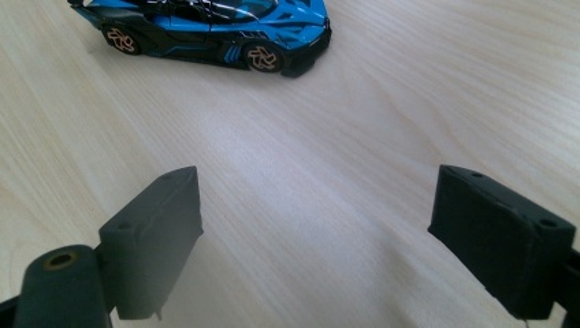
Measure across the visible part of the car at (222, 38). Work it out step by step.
Real size: about 13.5 cm
Edge pixels: (106, 38), (330, 38)
Size in pixels = 330 - 106 = 224 px
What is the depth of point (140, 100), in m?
0.170
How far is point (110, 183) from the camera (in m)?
0.146
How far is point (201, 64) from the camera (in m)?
0.182
